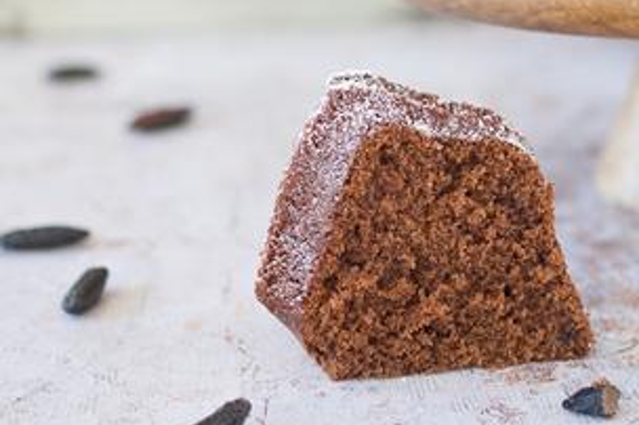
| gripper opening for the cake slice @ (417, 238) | 9.1 centimeters. |
